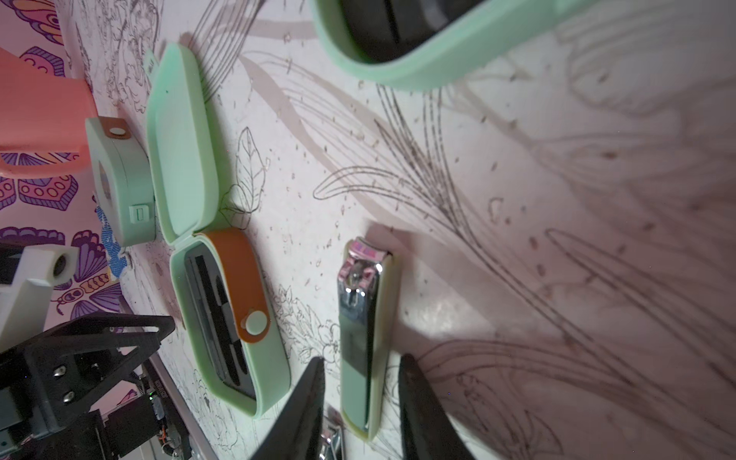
lateral gap to the mint handle located at 360,318 ... left 0.1 centimetres
the mint handle located at 360,318 camera distance ... 8.8 centimetres
